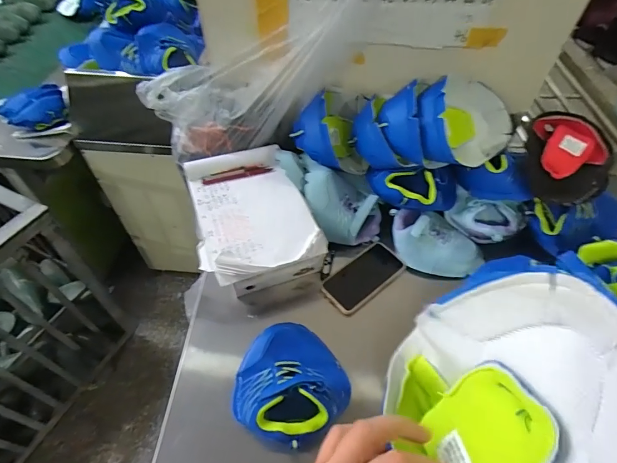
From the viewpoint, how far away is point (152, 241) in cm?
135.3

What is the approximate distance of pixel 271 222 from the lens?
67.5 centimetres

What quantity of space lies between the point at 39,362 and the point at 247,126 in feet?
2.947

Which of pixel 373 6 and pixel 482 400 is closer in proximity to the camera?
pixel 482 400

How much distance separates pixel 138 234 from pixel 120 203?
5.91 inches

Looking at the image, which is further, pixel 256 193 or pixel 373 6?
pixel 256 193

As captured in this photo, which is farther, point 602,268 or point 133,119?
point 133,119

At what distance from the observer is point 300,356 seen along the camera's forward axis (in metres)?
0.593

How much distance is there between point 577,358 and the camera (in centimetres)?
21.3

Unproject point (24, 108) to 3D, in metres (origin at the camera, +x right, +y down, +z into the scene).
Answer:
(-0.732, -0.318, 0.938)

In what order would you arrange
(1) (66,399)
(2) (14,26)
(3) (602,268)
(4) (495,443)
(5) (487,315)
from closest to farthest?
(4) (495,443), (5) (487,315), (3) (602,268), (1) (66,399), (2) (14,26)

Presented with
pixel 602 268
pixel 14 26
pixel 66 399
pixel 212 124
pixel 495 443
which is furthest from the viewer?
pixel 14 26

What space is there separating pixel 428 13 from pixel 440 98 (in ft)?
0.463

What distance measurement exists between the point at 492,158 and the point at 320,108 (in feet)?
1.077

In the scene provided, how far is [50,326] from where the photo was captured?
3.177 feet

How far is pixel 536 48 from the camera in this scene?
0.680m

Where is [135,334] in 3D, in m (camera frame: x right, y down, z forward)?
(-0.672, 0.399, 1.427)

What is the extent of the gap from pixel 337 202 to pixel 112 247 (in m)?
1.126

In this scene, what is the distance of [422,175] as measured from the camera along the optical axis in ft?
2.381

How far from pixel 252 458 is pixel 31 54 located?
1.369 metres

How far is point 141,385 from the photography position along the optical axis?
142.9 cm

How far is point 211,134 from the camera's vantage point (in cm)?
72.8

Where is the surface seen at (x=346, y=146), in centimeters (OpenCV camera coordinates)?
(7.8, -17.6, 77.6)
